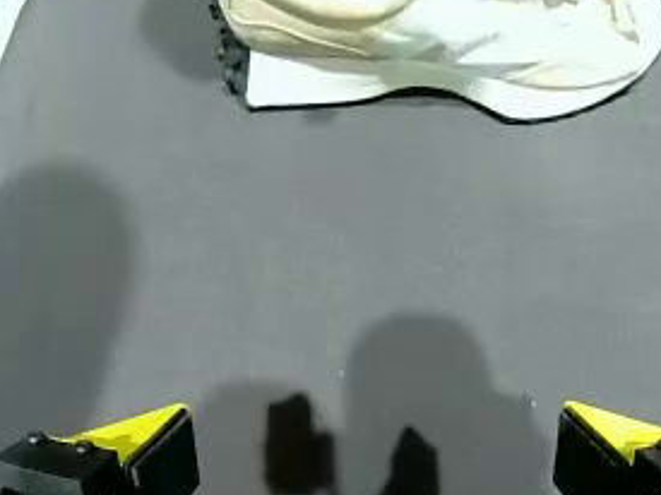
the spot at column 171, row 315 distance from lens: 10.0 inches
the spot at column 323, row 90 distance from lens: 10.8 inches
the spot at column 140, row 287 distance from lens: 10.2 inches
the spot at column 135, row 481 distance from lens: 3.3 inches
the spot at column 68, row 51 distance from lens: 12.2 inches
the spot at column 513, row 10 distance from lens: 8.9 inches
